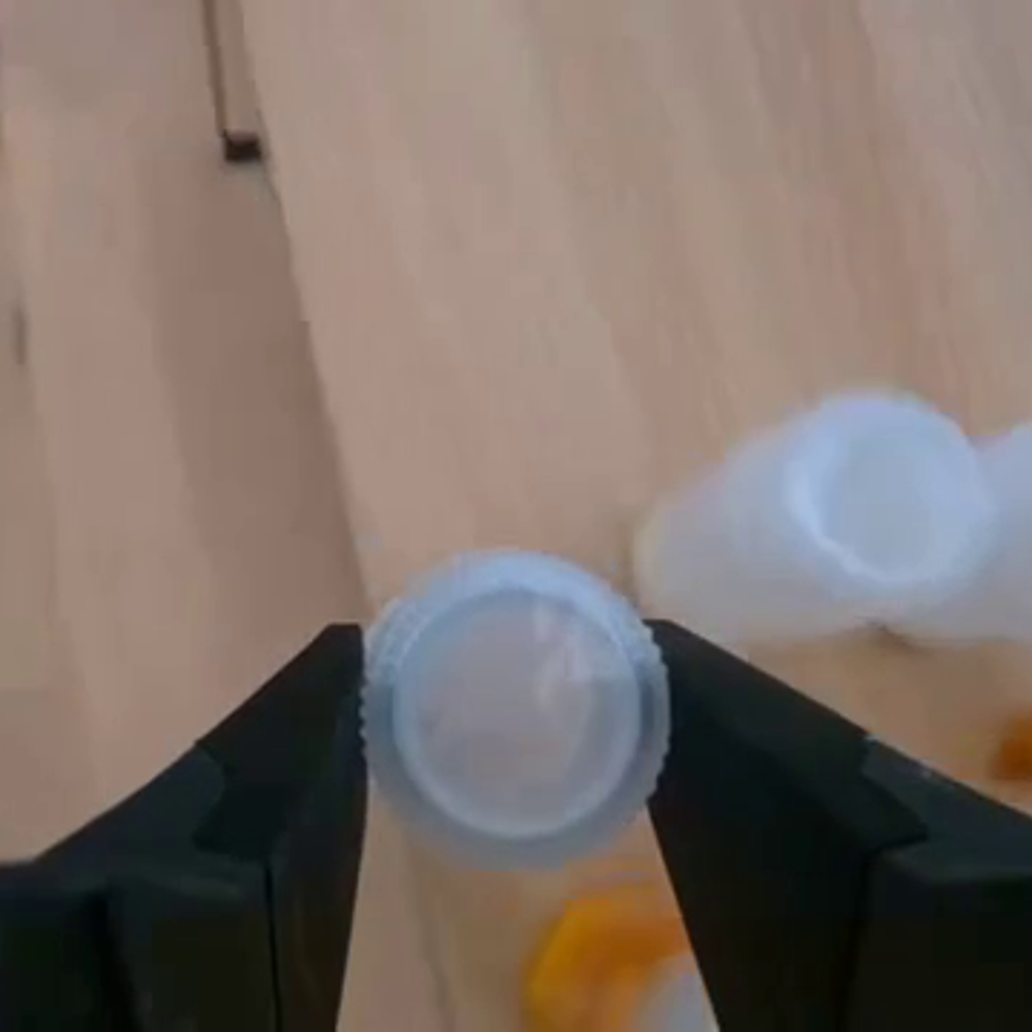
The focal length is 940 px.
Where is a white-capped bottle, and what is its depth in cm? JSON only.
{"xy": [514, 706], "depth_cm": 9.5}
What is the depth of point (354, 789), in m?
0.089
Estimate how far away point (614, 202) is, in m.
0.197
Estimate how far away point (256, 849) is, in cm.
6.0
